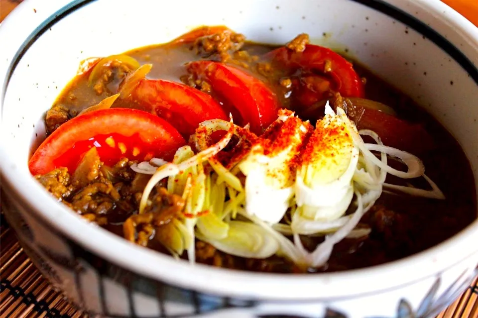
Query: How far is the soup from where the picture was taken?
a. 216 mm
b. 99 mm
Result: a. 216 mm
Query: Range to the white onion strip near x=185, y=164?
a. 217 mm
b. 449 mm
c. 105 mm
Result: a. 217 mm
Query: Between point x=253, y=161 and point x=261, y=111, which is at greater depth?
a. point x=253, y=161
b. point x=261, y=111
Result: b. point x=261, y=111
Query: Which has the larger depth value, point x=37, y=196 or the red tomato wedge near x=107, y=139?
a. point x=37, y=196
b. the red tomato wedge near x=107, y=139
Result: b. the red tomato wedge near x=107, y=139
